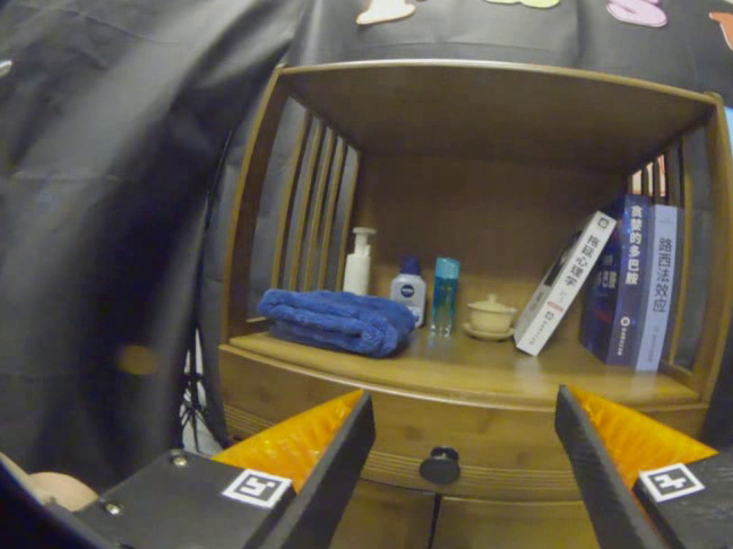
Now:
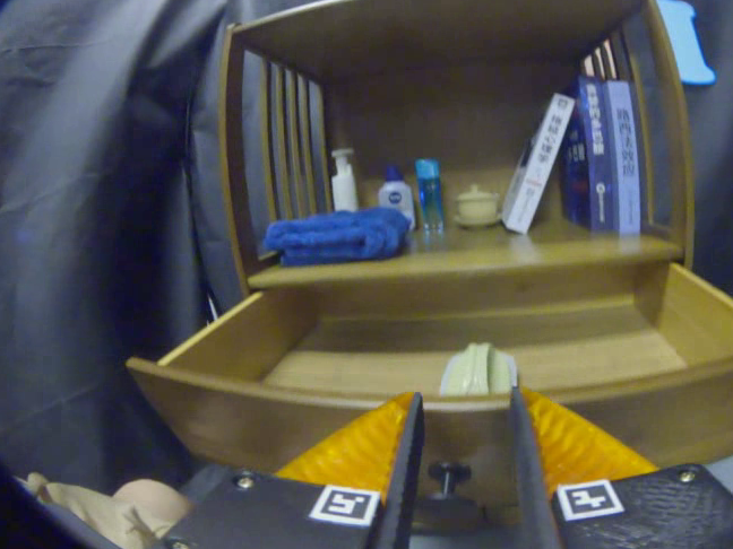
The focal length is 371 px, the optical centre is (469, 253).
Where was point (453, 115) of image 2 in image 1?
[487, 212]
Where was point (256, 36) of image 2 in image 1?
[304, 84]
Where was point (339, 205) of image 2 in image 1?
[348, 284]
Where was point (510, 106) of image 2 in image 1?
[547, 215]
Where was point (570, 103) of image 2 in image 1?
[611, 224]
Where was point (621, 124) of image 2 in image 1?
[661, 255]
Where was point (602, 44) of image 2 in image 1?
[656, 158]
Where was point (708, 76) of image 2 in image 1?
out of view
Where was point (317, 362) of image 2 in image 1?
hidden
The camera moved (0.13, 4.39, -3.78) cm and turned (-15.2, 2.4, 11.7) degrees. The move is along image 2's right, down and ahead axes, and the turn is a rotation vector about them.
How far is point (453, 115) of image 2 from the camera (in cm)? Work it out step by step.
Match in image 1: (487, 212)
Lens distortion: too large to triangulate
Estimated depth ~ 69.9 cm
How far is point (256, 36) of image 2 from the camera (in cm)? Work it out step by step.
Match in image 1: (304, 84)
Lens distortion: too large to triangulate
Estimated depth ~ 37.8 cm
